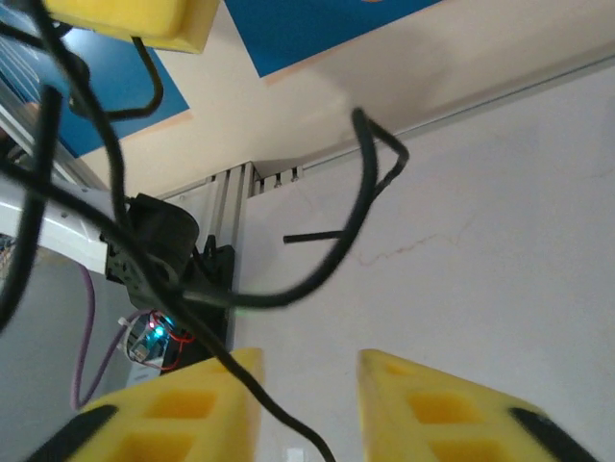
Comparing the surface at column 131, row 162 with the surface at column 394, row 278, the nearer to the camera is the surface at column 394, row 278.
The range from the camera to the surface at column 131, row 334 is 440 mm.
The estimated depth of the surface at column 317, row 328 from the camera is 370 mm.
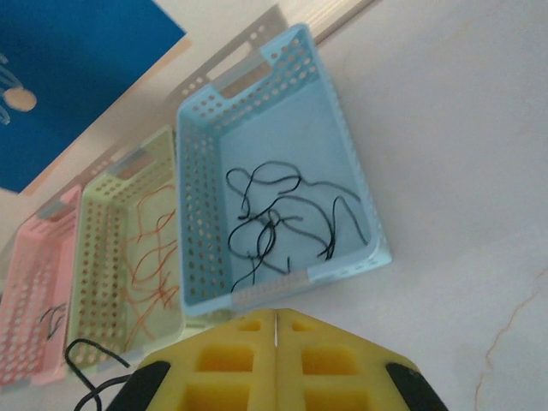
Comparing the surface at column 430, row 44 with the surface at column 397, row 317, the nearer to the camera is the surface at column 397, row 317.
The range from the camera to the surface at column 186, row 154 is 442 mm.
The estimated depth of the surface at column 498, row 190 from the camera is 293 mm.
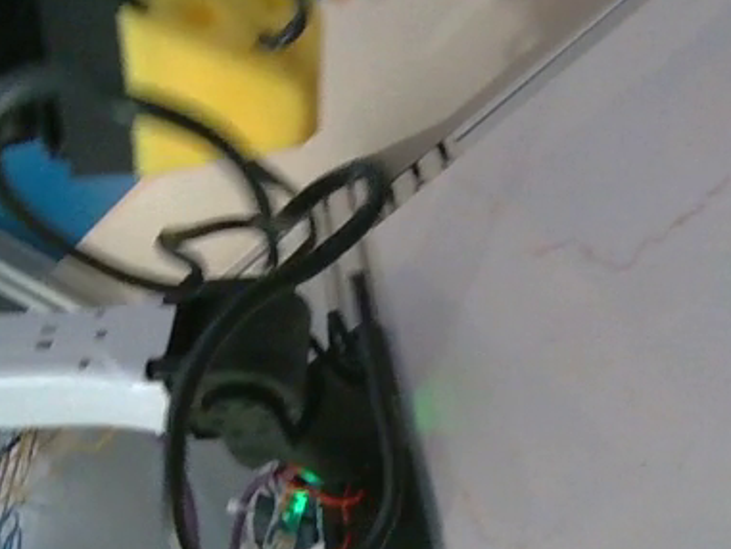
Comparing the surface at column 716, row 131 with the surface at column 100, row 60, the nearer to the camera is the surface at column 100, row 60.
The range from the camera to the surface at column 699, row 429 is 327 mm.
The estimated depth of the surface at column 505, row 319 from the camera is 459 mm.
